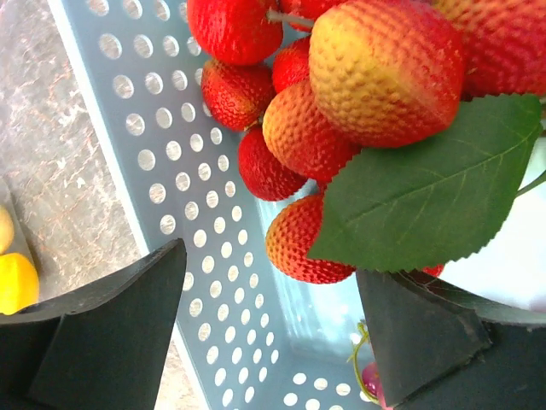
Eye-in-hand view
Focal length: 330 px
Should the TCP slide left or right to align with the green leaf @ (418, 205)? Right.
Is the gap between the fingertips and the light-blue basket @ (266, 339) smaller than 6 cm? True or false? False.
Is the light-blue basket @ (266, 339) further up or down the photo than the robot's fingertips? Down.
